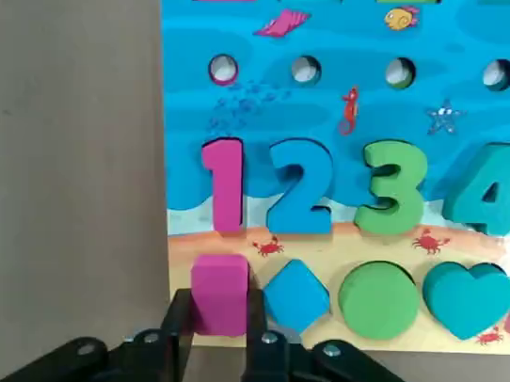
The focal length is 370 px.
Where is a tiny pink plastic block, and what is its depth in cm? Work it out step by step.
Position in the image: (218, 275)
Endpoints: (220, 254), (220, 335)
Span in pixels = 335 - 254 = 81 px
Physical span ≈ 3.3 cm
Distance from the camera = focal length × physical span / span in pixels = 370 × 3.3 / 81 = 15.1 cm
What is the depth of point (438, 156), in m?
0.150
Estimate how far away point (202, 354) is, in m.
0.178
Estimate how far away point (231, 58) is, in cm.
14.5
